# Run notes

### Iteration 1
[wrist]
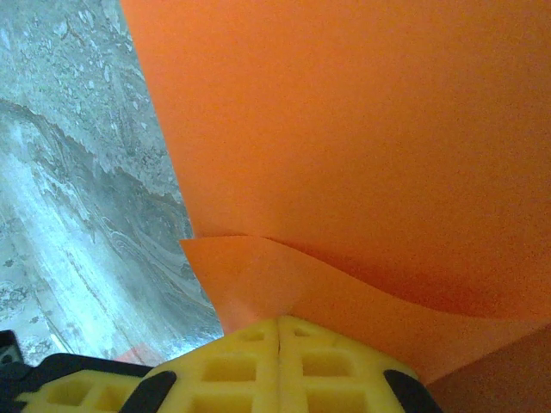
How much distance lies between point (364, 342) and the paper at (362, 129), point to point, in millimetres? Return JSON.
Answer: {"estimate_mm": 47}

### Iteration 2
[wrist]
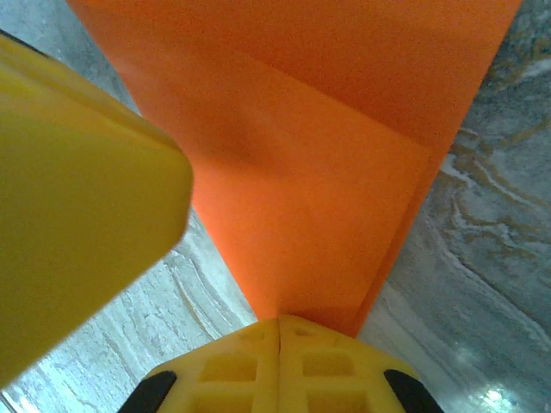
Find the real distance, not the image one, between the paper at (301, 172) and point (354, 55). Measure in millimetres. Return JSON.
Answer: {"estimate_mm": 26}
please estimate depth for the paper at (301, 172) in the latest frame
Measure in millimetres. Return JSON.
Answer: {"estimate_mm": 77}
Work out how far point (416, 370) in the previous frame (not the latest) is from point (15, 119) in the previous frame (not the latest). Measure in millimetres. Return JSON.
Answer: {"estimate_mm": 269}
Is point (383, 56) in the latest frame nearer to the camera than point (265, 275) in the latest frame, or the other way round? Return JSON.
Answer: {"estimate": "point (383, 56) in the latest frame"}
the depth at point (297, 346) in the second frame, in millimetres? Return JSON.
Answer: {"estimate_mm": 73}
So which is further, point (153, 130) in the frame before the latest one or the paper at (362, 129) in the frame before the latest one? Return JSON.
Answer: {"estimate": "point (153, 130) in the frame before the latest one"}
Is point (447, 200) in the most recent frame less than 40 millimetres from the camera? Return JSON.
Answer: {"estimate": false}
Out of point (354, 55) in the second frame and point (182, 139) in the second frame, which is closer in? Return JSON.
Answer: {"estimate": "point (354, 55) in the second frame"}
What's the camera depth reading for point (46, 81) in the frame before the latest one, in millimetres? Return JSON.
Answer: {"estimate_mm": 156}
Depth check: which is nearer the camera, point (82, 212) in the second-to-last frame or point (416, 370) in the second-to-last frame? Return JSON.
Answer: {"estimate": "point (416, 370) in the second-to-last frame"}
